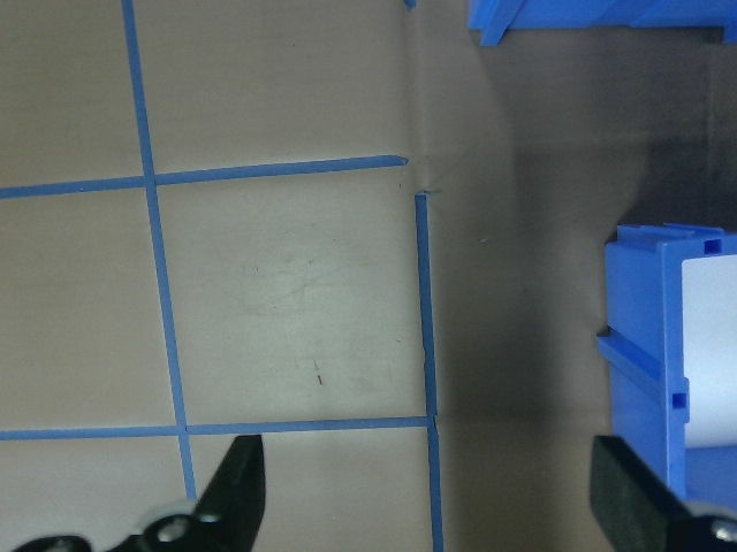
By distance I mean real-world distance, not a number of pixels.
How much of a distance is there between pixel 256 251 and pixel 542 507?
0.357 m

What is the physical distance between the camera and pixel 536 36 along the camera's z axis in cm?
43.4

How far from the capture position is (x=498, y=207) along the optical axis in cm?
45.8

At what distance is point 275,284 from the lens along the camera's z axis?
48.6 cm

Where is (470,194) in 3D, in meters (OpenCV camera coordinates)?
(0.084, -0.070, 0.458)

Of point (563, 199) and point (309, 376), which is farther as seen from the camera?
point (309, 376)

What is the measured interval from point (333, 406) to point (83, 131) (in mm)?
337

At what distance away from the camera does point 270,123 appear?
0.463m

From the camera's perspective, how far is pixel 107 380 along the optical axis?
515 millimetres

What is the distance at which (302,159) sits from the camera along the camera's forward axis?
1.527 feet

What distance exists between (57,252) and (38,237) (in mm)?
22

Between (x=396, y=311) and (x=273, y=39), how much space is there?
0.843ft

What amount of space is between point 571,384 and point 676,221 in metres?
0.166

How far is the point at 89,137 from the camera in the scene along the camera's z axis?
478mm

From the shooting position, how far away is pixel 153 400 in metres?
0.515

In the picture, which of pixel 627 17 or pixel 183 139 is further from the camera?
pixel 183 139

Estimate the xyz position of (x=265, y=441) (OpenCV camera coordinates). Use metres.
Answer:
(-0.104, 0.158, 0.512)

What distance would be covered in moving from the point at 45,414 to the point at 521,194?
1.645 ft

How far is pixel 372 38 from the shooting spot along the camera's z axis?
445 millimetres

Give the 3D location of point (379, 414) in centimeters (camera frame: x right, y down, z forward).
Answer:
(0.6, 12.9, 49.8)
